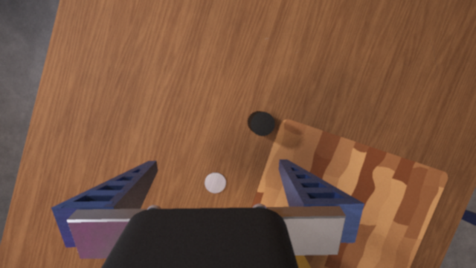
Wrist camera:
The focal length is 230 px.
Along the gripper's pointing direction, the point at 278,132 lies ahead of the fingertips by twelve centimetres.
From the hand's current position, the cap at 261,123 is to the right.
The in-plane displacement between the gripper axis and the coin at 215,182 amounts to one centimetre to the left and eight centimetres down.
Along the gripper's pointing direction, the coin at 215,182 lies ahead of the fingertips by eleven centimetres.
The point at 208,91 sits thirteen centimetres from the gripper's fingertips.
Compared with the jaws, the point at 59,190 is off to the left.
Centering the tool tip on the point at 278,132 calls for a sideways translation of six centimetres to the right.
